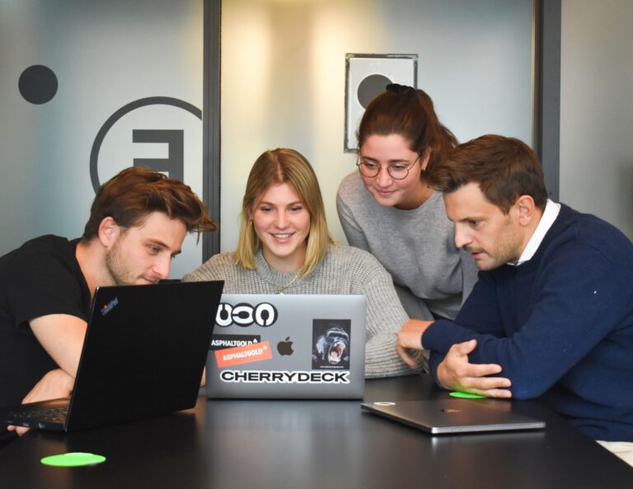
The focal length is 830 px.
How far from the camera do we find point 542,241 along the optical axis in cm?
177

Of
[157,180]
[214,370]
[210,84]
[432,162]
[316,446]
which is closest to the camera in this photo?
[316,446]

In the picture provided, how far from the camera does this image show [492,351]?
1.62 meters

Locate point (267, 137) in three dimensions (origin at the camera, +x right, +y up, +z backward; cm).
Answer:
(-21, 46, -352)

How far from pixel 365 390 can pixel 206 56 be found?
2.11 meters

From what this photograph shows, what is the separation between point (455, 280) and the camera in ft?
8.44

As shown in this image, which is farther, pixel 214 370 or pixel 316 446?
pixel 214 370

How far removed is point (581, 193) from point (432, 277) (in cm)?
137

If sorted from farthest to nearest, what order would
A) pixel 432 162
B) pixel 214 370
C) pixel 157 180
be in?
pixel 432 162
pixel 157 180
pixel 214 370

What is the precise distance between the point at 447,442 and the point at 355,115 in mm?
2459

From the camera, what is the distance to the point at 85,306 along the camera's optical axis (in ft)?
6.19

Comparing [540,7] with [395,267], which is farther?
[540,7]

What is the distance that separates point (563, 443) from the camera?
4.00 feet

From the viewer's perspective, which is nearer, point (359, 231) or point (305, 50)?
point (359, 231)

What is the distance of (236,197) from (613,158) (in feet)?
5.49

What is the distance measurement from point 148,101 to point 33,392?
6.75 ft

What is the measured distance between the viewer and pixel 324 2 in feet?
11.6

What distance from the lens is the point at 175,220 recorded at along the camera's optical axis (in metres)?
1.99

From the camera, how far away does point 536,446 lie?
1.20 m

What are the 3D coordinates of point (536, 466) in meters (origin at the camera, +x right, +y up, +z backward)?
(0.29, -0.29, -1.09)

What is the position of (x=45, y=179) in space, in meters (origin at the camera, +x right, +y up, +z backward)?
(-1.13, 0.27, -3.46)

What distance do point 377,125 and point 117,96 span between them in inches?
60.1

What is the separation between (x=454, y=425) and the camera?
128 centimetres
